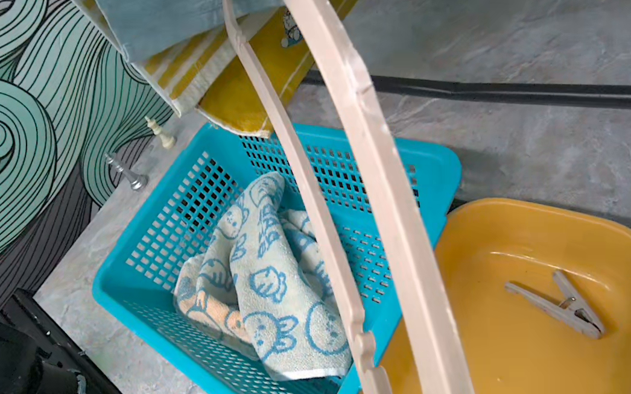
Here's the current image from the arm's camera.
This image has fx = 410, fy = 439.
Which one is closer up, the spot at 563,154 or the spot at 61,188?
the spot at 563,154

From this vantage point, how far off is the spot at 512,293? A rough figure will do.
about 0.37 m

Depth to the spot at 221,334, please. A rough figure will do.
about 0.43 m

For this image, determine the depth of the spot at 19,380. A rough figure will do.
about 0.41 m

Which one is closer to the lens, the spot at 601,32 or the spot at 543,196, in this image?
the spot at 543,196

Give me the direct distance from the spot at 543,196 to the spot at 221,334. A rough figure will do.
about 0.36 m

